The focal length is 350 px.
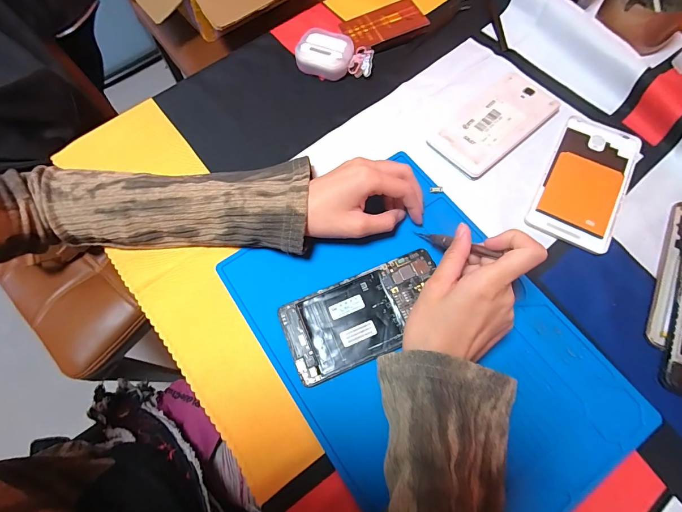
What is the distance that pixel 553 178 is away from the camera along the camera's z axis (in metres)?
0.355

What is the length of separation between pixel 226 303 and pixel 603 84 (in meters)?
0.472

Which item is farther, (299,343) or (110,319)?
(110,319)

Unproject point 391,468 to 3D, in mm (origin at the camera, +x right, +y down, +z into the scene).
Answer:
(36, 149, 243)

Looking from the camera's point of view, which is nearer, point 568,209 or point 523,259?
point 523,259

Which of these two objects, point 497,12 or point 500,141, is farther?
point 497,12

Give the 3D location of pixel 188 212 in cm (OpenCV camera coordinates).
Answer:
(-13.5, -3.8, 30.6)

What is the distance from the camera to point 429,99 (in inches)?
15.99

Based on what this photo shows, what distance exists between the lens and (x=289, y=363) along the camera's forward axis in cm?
29.5

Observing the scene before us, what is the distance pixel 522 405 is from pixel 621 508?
8.9 cm

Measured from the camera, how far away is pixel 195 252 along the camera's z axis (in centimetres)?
34.1

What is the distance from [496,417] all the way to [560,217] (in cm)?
20.4

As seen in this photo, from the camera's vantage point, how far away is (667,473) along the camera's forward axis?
258 mm

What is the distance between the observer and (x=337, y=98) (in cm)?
41.1

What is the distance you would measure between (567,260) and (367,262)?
0.185m

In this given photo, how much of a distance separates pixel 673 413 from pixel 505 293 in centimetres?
18.1

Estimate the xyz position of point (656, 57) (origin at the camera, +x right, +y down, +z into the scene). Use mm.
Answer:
(381, -239, 418)

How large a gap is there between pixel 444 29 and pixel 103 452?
62.6 centimetres

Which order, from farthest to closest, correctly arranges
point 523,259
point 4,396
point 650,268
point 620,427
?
point 4,396, point 650,268, point 620,427, point 523,259

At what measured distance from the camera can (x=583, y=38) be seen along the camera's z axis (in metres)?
0.403

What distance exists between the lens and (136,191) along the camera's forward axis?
30.5cm

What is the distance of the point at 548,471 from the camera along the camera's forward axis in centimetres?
26.2

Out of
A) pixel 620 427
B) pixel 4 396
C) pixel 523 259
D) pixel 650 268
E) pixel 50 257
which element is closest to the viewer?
pixel 523 259
